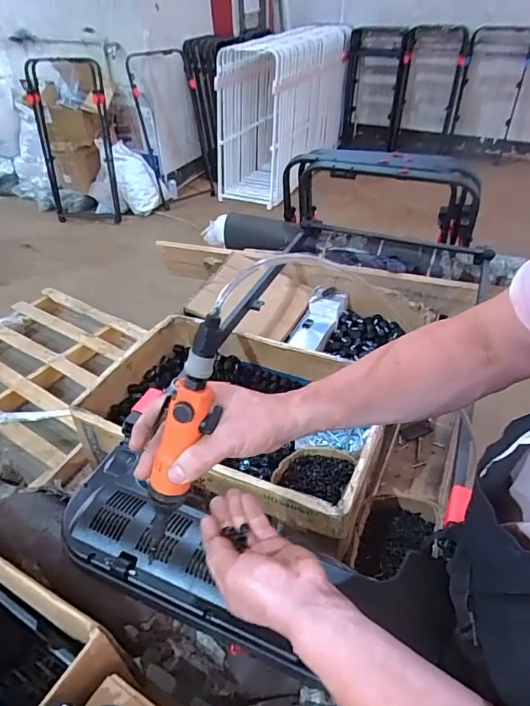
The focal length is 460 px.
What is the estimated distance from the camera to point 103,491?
622 millimetres

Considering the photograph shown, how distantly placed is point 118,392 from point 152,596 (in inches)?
19.61

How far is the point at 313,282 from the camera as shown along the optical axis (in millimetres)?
1260

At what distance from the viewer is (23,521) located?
64.2 cm

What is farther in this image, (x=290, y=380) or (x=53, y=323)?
(x=53, y=323)

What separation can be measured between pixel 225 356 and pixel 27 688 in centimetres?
67.1

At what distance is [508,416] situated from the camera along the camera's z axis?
2.216ft

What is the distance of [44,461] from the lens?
168.2cm

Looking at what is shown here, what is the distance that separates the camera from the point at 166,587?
52.6cm

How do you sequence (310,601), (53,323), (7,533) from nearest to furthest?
(310,601), (7,533), (53,323)

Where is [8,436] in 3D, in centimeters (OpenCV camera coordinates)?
(-101.5, 32.9, 181.9)

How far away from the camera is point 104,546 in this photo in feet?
1.84

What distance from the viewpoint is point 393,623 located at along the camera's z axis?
49.9cm

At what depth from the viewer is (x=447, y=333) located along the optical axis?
483 mm

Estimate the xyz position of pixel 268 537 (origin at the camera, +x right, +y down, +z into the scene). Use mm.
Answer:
(4, 202, 503)

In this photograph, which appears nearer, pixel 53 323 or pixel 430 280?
pixel 430 280

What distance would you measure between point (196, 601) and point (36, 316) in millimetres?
2257

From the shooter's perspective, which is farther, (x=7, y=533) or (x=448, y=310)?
(x=448, y=310)

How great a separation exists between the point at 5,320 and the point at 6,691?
85.05 inches

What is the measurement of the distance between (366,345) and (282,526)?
567mm

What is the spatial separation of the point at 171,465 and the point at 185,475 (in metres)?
0.02

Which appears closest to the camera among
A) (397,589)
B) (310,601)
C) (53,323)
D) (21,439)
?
(310,601)

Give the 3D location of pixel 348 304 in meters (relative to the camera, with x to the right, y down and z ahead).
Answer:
(0.217, -0.127, 1.197)
